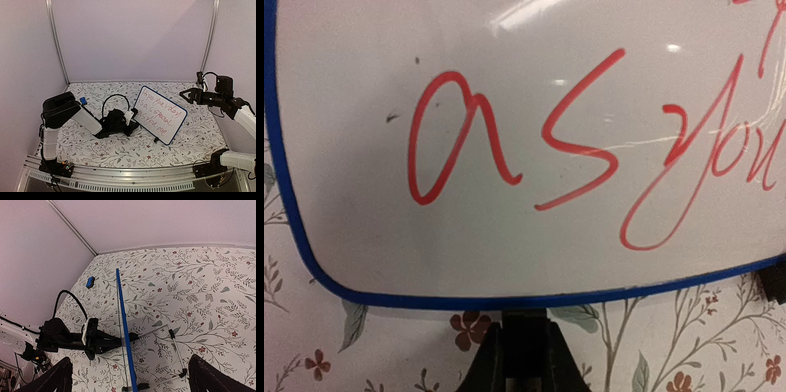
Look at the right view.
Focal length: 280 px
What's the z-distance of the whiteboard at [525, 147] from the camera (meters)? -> 0.070 m
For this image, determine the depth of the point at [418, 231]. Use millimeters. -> 76 mm
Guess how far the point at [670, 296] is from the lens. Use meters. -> 0.114 m
